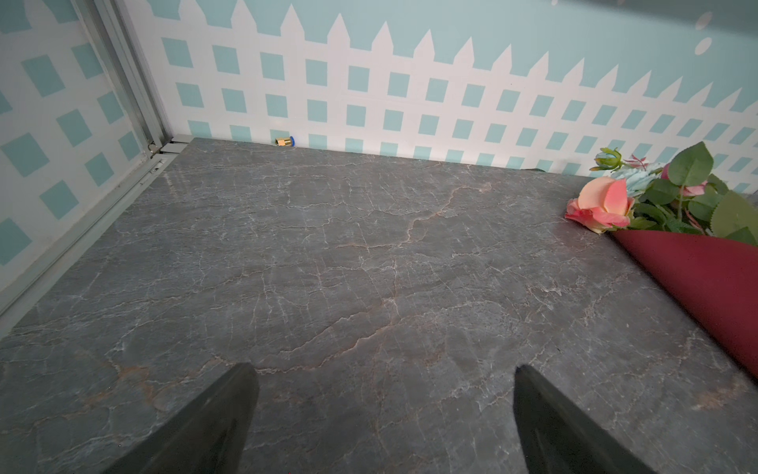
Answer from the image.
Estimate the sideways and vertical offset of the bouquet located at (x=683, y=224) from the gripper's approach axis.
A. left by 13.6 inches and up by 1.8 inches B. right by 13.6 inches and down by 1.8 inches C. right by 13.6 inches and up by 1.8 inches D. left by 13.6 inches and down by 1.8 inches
B
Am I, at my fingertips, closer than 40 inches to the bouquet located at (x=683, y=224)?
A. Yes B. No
A
